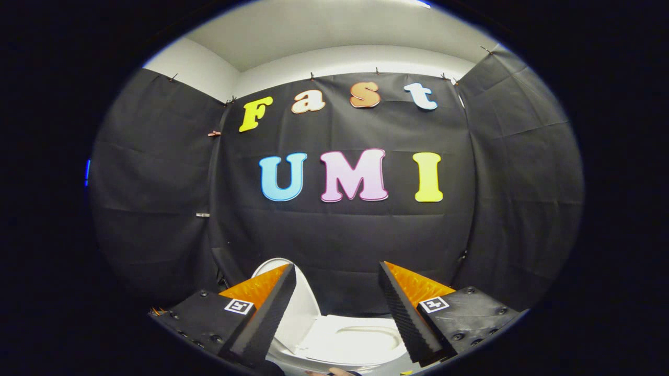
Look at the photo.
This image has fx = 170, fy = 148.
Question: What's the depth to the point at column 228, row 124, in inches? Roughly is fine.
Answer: About 46in.

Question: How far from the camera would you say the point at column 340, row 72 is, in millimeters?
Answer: 1030mm, roughly.

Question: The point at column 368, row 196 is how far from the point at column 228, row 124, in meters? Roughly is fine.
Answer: Around 1.40m.

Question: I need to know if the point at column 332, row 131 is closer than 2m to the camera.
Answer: Yes

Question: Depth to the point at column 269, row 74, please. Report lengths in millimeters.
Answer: 1258mm or so.

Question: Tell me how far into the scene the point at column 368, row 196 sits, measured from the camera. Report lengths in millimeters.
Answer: 851mm from the camera.

